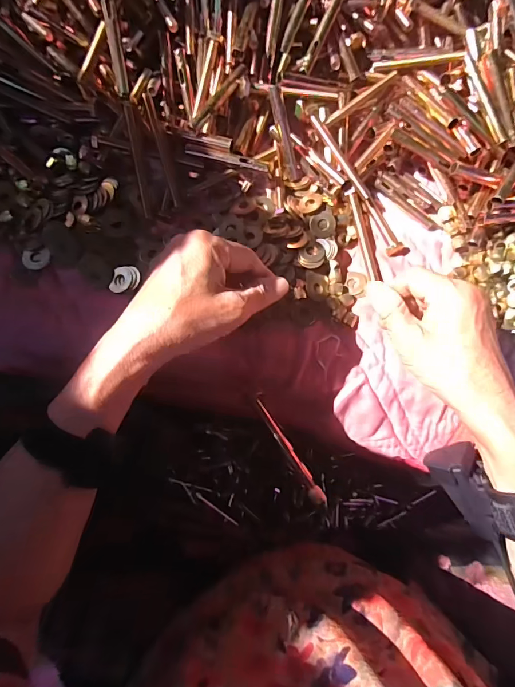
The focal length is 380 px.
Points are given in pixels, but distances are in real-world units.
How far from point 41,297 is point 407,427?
0.36 metres

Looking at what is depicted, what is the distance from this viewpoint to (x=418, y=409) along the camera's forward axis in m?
0.35

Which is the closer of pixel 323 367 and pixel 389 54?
pixel 323 367

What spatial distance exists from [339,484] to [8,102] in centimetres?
71.5

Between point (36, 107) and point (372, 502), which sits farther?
point (372, 502)

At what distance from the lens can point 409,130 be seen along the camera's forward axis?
370 mm

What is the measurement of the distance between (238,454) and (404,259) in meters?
0.42

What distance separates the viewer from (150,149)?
1.195ft

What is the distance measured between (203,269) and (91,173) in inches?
8.38

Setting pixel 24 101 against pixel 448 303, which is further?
pixel 24 101

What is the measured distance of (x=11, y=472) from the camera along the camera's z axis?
22.3 cm

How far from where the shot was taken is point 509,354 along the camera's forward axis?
368mm

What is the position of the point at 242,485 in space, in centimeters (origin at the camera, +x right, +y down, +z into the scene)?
(-2.5, 24.3, 64.5)

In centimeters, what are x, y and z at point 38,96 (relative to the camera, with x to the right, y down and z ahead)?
(-21.2, -23.9, 36.3)

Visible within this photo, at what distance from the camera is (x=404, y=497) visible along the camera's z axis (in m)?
0.76

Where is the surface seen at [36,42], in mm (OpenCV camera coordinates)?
(-207, -281, 352)

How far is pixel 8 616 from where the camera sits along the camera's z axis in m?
0.22

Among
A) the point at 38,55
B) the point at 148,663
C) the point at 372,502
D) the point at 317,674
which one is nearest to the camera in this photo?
the point at 317,674

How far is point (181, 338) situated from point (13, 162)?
0.28 metres

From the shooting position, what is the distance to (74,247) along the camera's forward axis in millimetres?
345

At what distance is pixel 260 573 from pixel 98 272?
1.058ft

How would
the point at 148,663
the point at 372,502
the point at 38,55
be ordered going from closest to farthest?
the point at 148,663
the point at 38,55
the point at 372,502

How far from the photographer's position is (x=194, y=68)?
1.214ft
